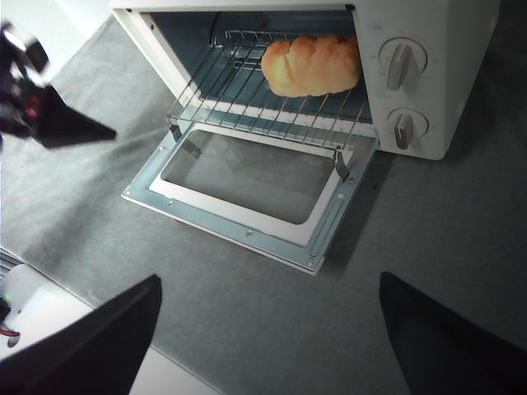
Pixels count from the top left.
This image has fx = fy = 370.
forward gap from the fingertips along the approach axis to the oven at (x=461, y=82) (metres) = 0.245
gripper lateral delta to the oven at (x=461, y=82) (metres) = right 0.172
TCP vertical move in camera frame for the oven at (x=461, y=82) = up
